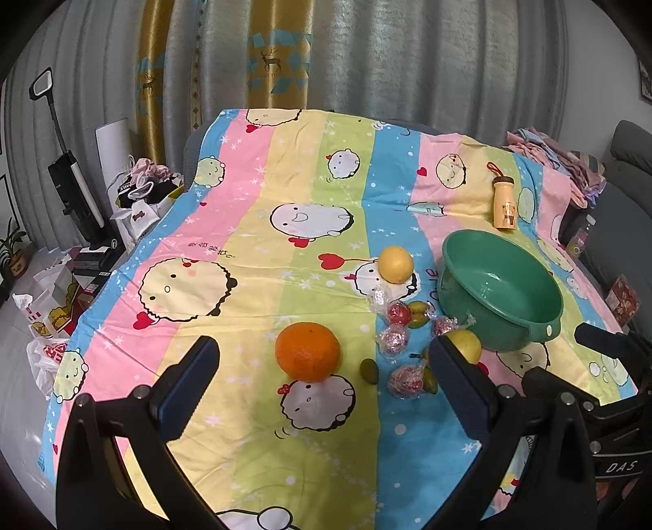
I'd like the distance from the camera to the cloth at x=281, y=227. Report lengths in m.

0.468m

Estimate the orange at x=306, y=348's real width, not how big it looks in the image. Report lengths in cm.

6.3cm

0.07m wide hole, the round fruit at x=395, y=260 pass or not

yes

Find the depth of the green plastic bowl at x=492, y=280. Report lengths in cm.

36.6cm

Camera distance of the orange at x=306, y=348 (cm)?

22.3cm

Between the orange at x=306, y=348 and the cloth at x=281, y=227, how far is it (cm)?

29.5cm

